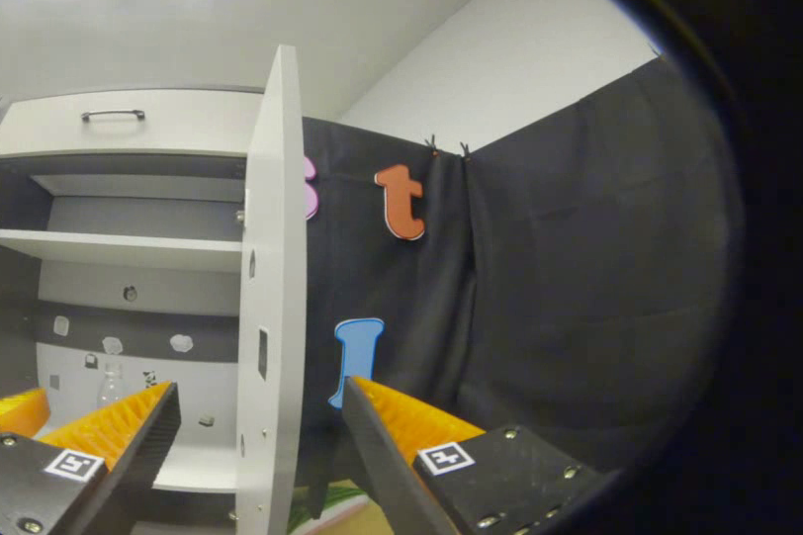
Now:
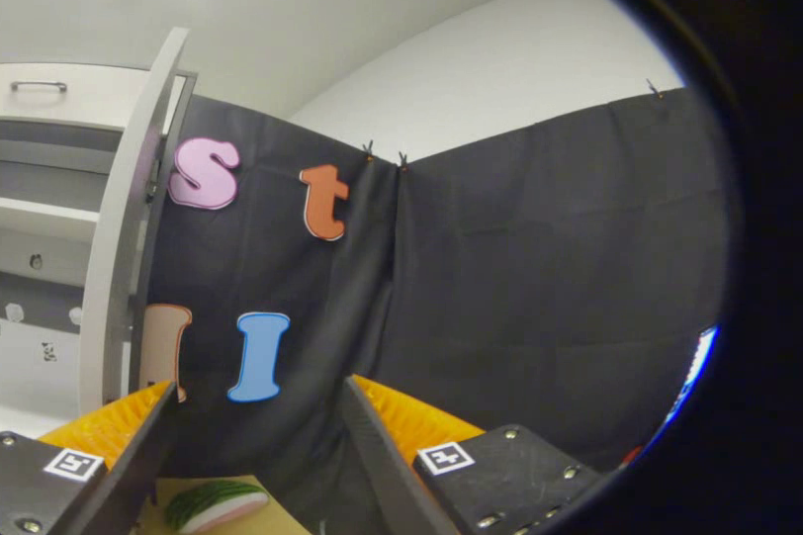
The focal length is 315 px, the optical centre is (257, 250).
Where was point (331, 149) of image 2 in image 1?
[398, 148]
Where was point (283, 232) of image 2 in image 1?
[367, 237]
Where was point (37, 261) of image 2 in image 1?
[131, 293]
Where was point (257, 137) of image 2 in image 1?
[328, 146]
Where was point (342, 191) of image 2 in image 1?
[416, 189]
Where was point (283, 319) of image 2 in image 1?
[377, 323]
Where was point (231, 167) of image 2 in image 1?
[309, 179]
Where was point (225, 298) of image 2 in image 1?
[322, 308]
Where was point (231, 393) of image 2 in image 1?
[332, 401]
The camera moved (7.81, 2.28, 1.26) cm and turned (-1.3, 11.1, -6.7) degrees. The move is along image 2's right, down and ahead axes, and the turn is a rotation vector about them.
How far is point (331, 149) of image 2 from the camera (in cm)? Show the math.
In image 1: (398, 148)
Lens distortion: too large to triangulate
Depth ≈ 103.1 cm
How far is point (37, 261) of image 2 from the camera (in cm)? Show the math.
In image 1: (131, 293)
Lens distortion: too large to triangulate
Depth ≈ 59.2 cm
